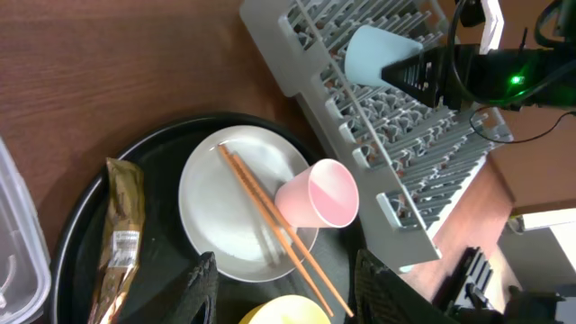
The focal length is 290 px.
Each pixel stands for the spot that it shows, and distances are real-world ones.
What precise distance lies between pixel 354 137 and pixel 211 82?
0.21m

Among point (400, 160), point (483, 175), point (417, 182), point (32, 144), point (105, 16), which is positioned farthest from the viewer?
point (483, 175)

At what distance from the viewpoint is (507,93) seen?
29.3 centimetres

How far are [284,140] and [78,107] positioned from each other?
0.773 ft

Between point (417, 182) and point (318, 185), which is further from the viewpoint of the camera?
point (417, 182)

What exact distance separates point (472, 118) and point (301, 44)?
50.2 centimetres

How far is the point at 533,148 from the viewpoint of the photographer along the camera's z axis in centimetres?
72.0

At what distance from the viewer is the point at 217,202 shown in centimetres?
33.9

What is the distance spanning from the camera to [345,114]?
0.41 metres

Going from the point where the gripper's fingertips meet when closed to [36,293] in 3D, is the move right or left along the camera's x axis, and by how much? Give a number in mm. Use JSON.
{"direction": "left", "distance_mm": 140}

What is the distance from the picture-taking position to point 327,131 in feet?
1.41

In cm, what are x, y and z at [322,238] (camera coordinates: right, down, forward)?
(4.8, 10.7, 41.1)

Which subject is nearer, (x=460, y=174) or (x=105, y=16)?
(x=105, y=16)

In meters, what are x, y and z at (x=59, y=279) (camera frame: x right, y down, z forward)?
(-0.183, 0.093, 0.231)

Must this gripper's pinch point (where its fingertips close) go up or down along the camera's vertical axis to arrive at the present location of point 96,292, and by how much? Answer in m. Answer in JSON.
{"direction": "down", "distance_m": 0.074}

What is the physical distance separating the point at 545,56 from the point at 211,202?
365mm

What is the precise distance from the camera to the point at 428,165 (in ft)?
1.72

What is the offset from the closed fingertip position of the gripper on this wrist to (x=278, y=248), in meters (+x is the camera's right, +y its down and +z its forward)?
(-0.011, 0.073, 0.267)

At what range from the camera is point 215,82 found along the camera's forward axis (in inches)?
15.73

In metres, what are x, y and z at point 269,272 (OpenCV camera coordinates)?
(-0.022, 0.128, 0.341)

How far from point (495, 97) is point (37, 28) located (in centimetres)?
47.9

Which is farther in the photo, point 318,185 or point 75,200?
point 318,185

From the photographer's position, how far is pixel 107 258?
0.818 ft

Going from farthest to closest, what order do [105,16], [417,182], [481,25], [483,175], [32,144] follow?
[483,175], [481,25], [417,182], [105,16], [32,144]

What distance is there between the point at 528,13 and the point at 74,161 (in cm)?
86.4

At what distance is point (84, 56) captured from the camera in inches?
12.40

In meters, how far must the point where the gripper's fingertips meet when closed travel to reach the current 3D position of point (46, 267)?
0.16
